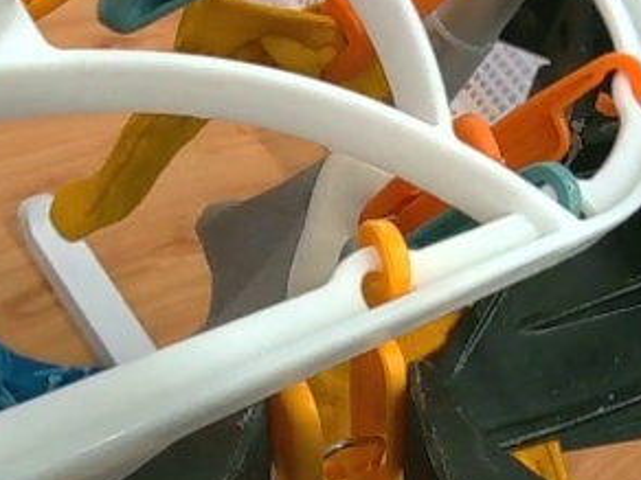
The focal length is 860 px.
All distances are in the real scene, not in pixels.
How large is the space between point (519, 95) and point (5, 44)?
0.764m

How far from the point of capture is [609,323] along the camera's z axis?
0.166 meters

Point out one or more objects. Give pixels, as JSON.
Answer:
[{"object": "ring", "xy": [288, 110]}]

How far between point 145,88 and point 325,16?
0.109 m

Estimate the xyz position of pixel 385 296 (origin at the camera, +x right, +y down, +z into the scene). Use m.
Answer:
(0.009, 0.008, 0.117)

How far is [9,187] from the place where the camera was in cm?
60.3

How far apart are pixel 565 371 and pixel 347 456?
2.03 inches

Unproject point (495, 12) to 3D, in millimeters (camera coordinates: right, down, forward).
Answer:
(48, -63, 236)

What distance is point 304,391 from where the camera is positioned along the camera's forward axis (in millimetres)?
125

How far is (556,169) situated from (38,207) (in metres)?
0.498

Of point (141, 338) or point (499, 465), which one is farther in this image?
point (141, 338)

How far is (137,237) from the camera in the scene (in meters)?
0.624

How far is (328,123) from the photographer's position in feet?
0.407

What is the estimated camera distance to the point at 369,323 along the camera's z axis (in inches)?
4.49

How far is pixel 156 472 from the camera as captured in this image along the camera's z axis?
97 mm

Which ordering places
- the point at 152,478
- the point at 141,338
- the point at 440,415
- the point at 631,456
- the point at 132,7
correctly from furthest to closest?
the point at 631,456, the point at 141,338, the point at 132,7, the point at 440,415, the point at 152,478

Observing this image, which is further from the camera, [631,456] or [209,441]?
[631,456]

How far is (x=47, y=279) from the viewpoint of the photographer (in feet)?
1.881
